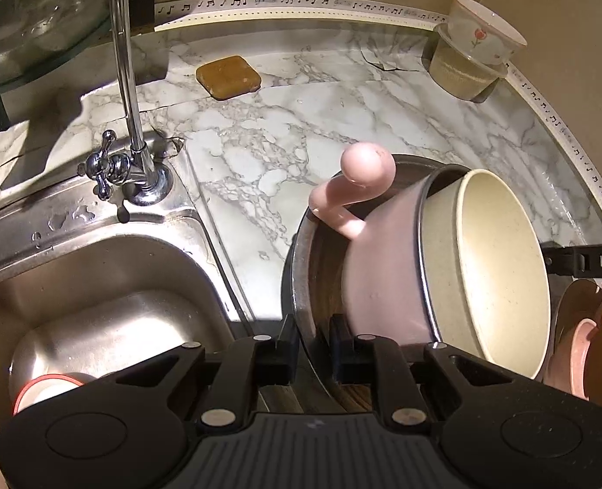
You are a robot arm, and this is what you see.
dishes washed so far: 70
Input: Compute the depth of the steel sink located at <100, 284> in camera coordinates. In meters, please. Digits only.
Output: 0.264
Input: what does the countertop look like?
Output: it's a pale, marble-patterned surface with grey veining.
Input: Out of the floral bowl located at <483, 37> and the pink handle located at <357, 184>, which is closer in?
Output: pink handle
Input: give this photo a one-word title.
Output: kitchenware
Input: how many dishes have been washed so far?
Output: 70 dishes have been washed so far.
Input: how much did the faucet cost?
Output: can't tell from a photo
Input: How far does the camera sit from the point at <469, 390>? In meters, please. Digits only.
Output: 0.063
Input: Depth reading at the point at <264, 176>? In meters, please. Digits only.
Output: 0.246
